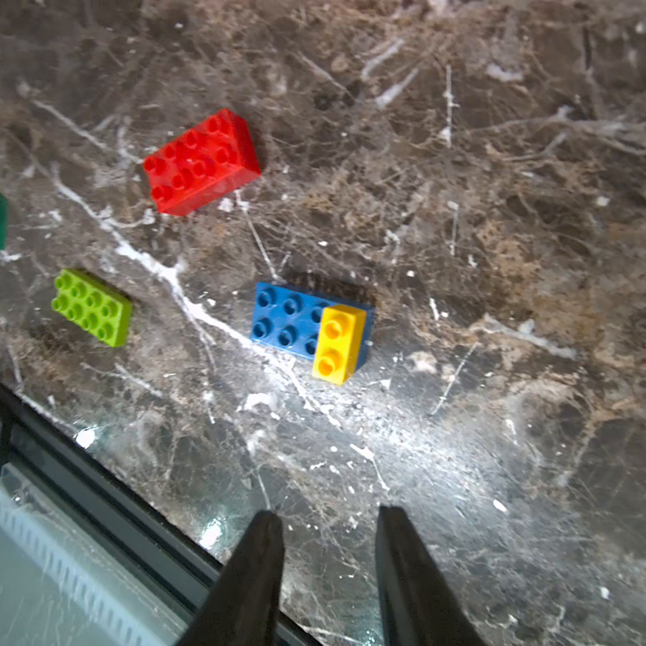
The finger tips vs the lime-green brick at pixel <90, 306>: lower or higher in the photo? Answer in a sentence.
In the photo, the finger tips appear lower than the lime-green brick at pixel <90, 306>.
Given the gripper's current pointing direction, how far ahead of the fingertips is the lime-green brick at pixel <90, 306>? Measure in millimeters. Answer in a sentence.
Projected onto the approach axis, the distance from the fingertips to the lime-green brick at pixel <90, 306> comes to 173 mm.
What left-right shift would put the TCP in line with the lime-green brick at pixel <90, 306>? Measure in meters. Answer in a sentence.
The left/right gap between the gripper fingers and the lime-green brick at pixel <90, 306> measures 0.174 m left.
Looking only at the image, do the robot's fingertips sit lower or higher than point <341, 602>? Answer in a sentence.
The robot's fingertips are higher in the image.
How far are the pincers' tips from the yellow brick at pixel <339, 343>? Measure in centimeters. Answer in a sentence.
The gap from the gripper tips to the yellow brick at pixel <339, 343> is around 8.2 cm.
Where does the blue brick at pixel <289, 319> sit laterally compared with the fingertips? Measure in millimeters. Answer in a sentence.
The horizontal offset in the image from the tool tip to the blue brick at pixel <289, 319> is 23 mm left.
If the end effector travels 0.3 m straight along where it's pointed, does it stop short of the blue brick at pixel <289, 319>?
no
